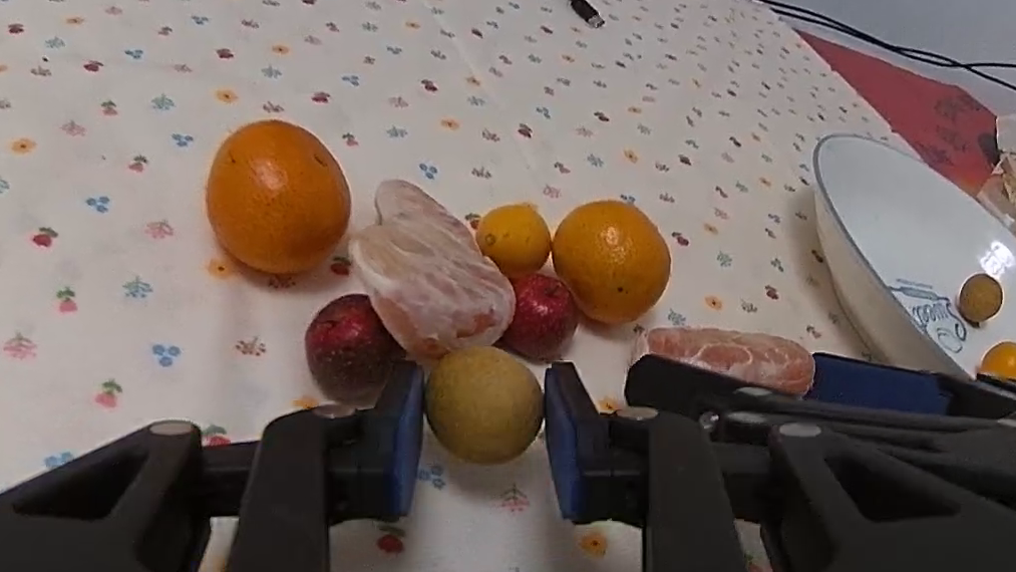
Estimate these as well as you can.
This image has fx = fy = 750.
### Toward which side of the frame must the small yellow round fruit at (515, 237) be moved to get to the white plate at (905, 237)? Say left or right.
right

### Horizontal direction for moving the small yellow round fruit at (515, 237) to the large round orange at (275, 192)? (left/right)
left

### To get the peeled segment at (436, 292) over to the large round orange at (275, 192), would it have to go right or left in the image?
left

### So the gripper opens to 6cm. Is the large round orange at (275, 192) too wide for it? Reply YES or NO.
NO

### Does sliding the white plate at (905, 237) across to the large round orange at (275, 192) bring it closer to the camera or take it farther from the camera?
closer

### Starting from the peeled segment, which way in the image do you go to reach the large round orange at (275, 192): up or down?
up

